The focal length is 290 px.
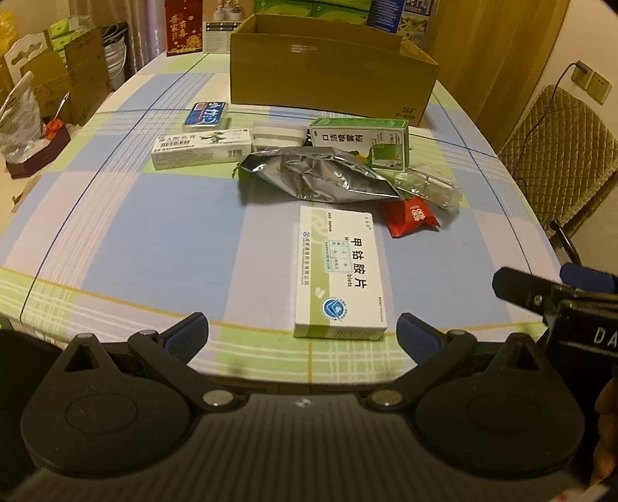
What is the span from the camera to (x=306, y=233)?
0.829 ft

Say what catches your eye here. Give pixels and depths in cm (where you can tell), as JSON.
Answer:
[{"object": "padded chair", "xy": [560, 155]}, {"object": "green carton", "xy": [361, 141], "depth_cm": 30.0}, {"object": "blue tin", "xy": [207, 115], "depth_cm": 34.2}, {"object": "checked tablecloth", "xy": [155, 232], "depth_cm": 26.0}, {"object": "red packet", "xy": [411, 216], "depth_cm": 28.8}, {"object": "clear plastic wrapper", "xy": [429, 185]}]

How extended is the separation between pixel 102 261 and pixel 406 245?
0.31 meters

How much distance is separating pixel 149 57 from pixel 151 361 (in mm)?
1758

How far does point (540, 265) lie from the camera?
0.30m

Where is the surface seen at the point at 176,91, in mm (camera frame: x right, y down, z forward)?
(-230, -282, 438)

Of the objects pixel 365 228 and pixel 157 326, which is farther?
pixel 365 228

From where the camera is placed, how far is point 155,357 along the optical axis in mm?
73

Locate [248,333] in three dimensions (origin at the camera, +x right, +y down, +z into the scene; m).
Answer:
(-0.042, 0.070, 0.216)

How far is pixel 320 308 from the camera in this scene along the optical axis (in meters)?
0.21

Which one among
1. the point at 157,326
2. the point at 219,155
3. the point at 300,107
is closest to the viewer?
the point at 157,326

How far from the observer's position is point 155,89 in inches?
17.34

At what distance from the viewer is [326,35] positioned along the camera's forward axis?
1.511 feet

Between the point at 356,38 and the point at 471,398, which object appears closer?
the point at 471,398

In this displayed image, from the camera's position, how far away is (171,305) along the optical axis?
0.723ft

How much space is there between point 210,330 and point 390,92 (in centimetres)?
41.1

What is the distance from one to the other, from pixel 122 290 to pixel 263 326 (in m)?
0.13

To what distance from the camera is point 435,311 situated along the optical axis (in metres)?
0.24
